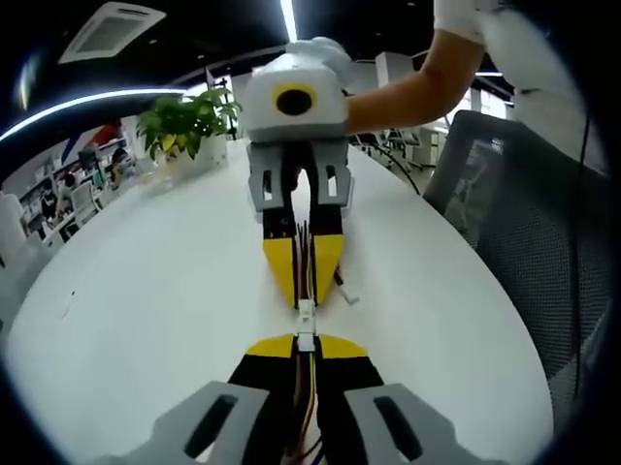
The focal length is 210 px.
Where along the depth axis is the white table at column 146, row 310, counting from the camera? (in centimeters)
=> 15.0 centimetres
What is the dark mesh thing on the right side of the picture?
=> An office chair
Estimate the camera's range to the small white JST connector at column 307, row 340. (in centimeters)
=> 10.5 centimetres
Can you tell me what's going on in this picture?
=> Two grippers with yellow-marked fingers meet over a white table in an office, holding wires with small white connectors, while a person's arm reaches in from the right.
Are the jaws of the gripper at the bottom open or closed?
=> Closed or nearly closed
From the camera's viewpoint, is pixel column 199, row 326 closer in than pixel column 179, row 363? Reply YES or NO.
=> NO
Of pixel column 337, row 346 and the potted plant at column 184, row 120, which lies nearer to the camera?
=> pixel column 337, row 346
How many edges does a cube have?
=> Twelve
